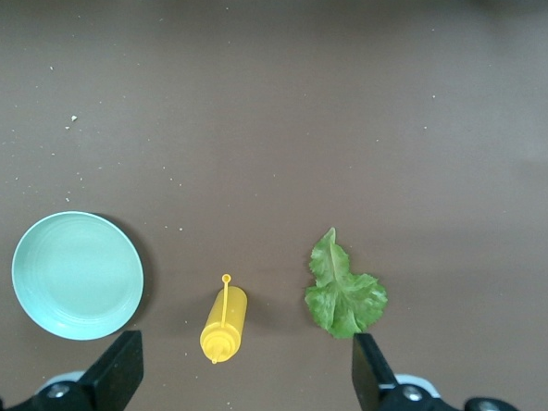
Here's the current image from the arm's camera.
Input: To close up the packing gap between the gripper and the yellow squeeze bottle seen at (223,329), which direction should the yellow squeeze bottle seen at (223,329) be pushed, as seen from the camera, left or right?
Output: right
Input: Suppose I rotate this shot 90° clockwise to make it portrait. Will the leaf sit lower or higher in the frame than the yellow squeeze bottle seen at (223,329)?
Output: lower
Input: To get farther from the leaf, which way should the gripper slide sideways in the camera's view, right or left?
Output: left
